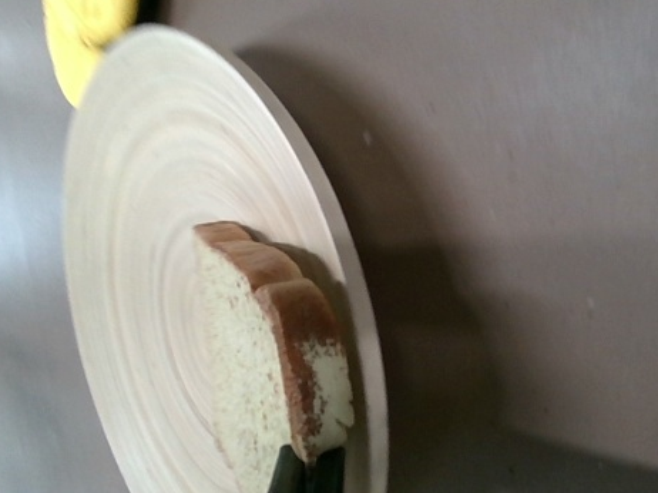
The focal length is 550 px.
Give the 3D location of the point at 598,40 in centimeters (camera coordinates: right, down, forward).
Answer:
(7.1, -5.4, 14.4)

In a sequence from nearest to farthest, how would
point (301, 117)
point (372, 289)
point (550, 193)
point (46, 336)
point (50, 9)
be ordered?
point (550, 193)
point (372, 289)
point (301, 117)
point (50, 9)
point (46, 336)

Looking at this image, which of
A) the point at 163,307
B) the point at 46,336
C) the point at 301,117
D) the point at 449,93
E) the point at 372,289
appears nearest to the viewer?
the point at 449,93

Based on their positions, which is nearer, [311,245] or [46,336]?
[311,245]

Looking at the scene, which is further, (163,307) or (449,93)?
(163,307)

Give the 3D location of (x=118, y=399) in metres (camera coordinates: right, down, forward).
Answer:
(-0.141, 0.103, 0.369)

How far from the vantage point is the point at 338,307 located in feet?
0.587

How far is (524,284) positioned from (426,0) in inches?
3.86

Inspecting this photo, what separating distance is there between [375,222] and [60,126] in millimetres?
371

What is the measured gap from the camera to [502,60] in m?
0.166

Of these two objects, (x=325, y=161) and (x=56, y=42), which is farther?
(x=56, y=42)

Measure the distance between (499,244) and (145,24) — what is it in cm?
26.2

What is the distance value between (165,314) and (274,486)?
0.703ft

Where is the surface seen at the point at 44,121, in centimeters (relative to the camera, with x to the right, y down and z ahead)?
(-25.3, -11.1, 50.7)

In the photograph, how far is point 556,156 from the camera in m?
0.156

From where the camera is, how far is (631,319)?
14.5 centimetres

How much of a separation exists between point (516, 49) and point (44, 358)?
634 mm

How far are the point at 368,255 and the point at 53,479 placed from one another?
670mm

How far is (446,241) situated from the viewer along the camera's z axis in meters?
0.189

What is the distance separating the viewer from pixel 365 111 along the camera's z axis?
0.691 feet

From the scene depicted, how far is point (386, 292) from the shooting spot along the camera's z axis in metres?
0.213

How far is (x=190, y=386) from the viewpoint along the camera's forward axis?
320mm

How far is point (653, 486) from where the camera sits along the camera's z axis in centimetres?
14.5
